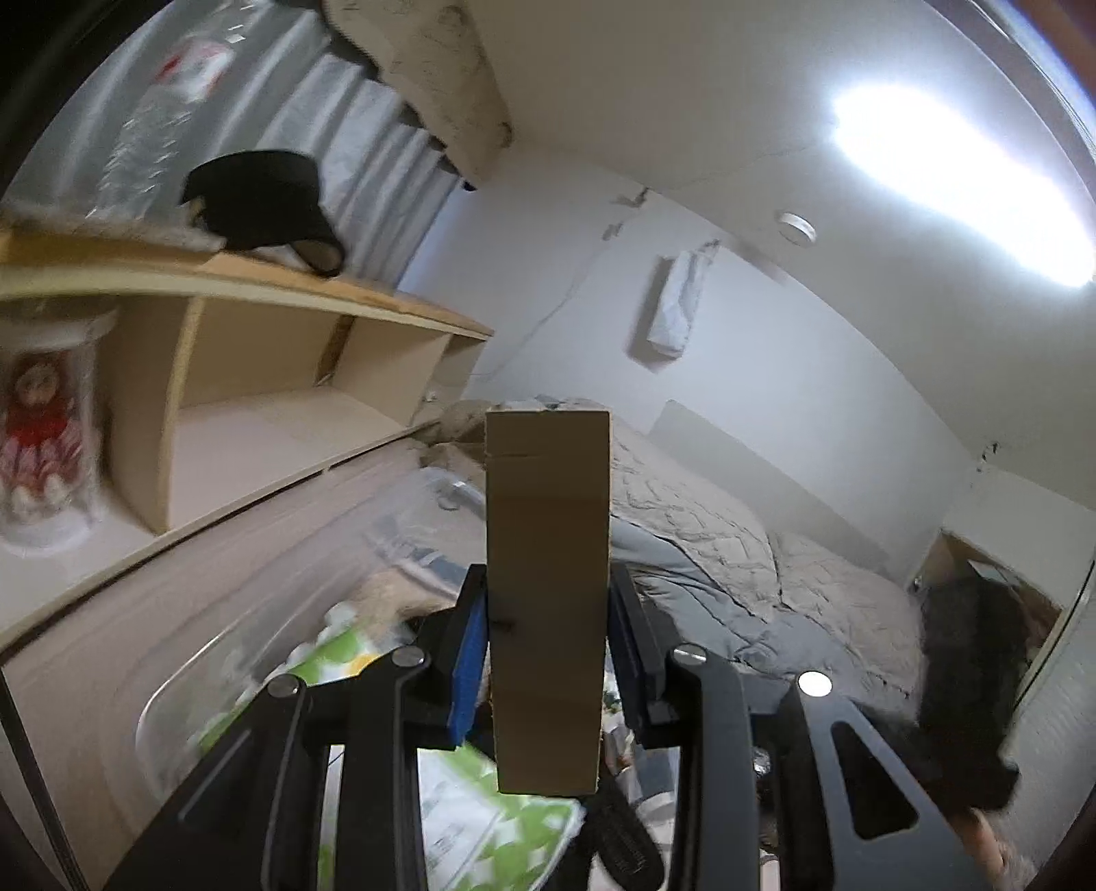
Question: How wide do my fingers need to spread to hold the wooden block at pixel (546, 459), in mm?
Answer: 30

